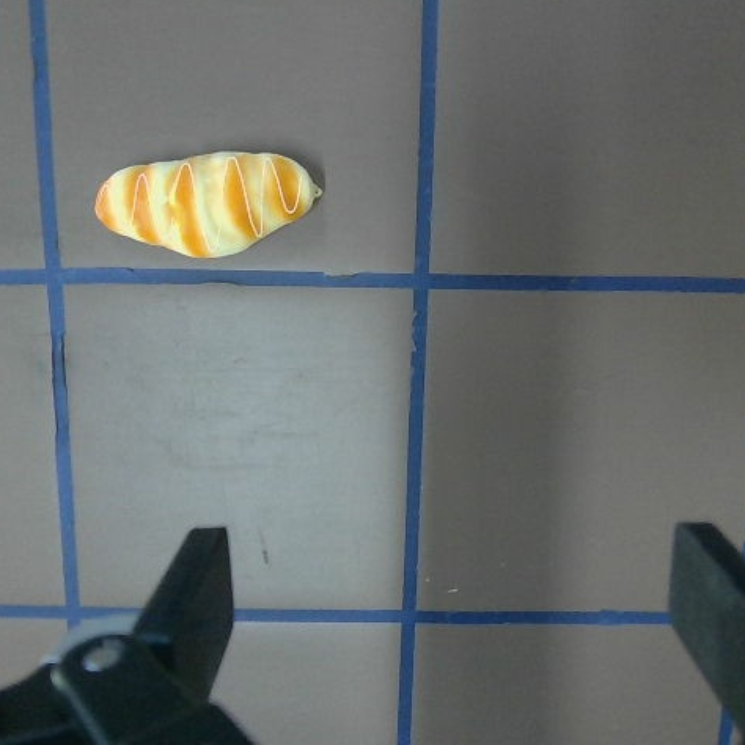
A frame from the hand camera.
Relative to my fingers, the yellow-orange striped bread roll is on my left.
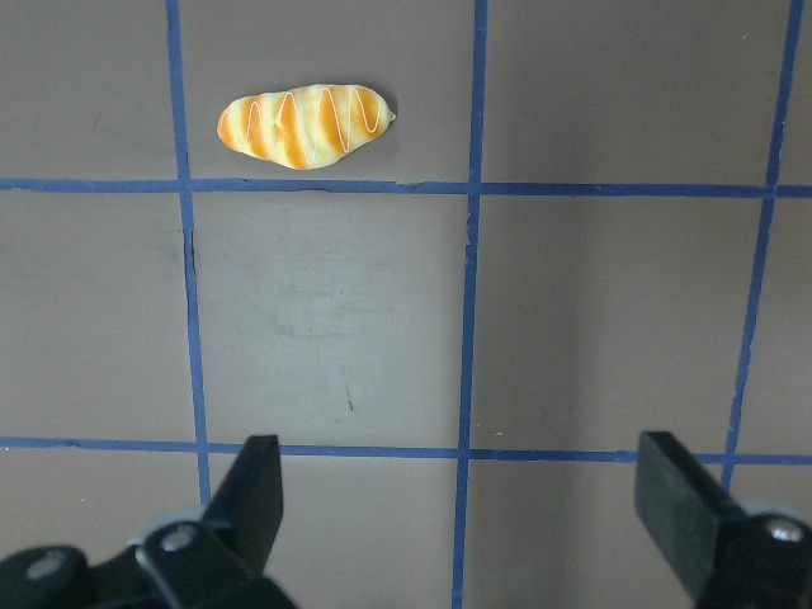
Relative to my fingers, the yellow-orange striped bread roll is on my left.
